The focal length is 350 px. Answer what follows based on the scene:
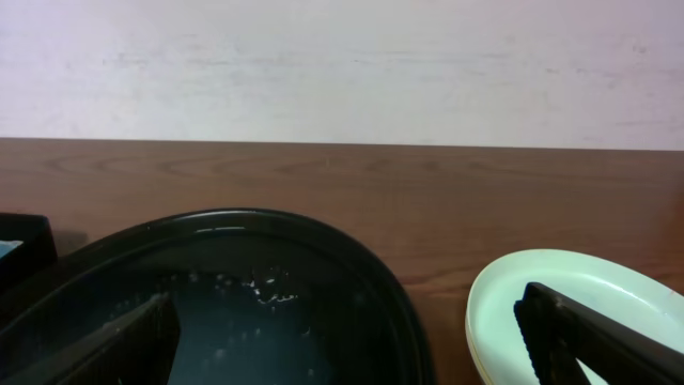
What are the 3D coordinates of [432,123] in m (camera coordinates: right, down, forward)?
(0.161, -0.116, 0.596)

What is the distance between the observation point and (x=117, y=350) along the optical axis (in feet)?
0.235

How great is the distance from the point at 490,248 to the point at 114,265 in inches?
15.32

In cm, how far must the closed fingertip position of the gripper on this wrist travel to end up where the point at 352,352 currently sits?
19.0

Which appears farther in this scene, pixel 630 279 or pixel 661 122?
pixel 661 122

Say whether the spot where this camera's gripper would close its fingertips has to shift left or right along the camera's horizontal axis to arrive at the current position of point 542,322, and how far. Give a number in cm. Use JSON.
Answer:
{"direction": "right", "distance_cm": 5.0}

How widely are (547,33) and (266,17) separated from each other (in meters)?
0.424

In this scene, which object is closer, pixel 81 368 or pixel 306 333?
pixel 81 368

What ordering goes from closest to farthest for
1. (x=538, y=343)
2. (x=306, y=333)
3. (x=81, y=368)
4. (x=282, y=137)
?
(x=81, y=368)
(x=538, y=343)
(x=306, y=333)
(x=282, y=137)

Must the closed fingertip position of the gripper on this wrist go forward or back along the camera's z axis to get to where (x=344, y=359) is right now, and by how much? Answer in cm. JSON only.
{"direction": "forward", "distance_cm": 16.3}

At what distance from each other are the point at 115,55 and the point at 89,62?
5.1 cm

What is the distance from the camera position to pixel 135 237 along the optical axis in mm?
367

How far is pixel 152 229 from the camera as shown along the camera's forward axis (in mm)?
375

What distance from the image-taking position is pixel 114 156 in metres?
0.573

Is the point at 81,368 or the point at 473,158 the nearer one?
the point at 81,368

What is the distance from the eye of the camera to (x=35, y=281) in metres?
0.313

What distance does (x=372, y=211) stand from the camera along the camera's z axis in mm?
435

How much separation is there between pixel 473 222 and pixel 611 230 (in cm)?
15.7

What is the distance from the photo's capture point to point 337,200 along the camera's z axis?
1.502 ft

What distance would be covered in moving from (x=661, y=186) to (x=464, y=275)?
1.243ft

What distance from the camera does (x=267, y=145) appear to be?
61.3 centimetres

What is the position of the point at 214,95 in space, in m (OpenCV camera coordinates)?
(-0.210, -0.161, 0.582)

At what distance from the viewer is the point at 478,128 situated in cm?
59.8

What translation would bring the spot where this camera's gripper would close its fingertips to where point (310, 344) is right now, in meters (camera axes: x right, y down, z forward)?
(-0.022, 0.084, 0.174)

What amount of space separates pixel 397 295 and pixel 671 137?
62.6cm

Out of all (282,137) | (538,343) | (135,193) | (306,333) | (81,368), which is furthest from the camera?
(282,137)

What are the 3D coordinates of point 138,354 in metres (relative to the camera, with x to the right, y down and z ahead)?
(-0.046, 0.038, 0.079)
